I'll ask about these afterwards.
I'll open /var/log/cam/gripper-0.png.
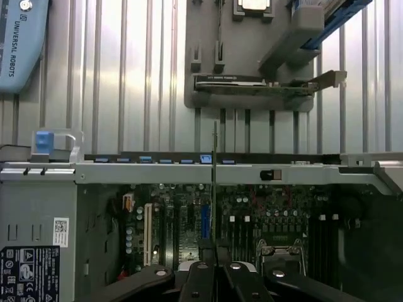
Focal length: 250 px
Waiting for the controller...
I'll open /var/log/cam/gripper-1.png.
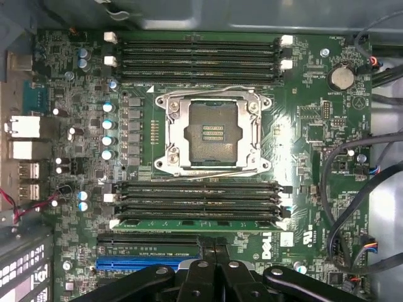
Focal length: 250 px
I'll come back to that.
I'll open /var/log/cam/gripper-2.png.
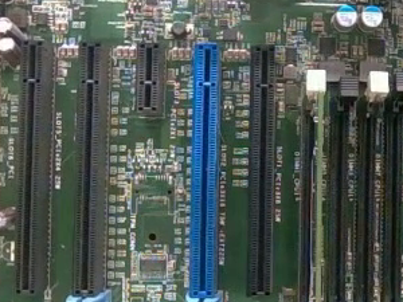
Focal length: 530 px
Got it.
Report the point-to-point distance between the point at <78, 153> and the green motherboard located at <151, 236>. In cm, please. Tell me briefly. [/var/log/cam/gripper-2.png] The distance is about 4.1 cm.
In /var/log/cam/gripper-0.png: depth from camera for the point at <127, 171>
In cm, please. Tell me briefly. I'd say 21.6 cm.
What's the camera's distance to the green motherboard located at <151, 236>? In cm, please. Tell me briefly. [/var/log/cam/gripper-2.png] About 20.2 cm.
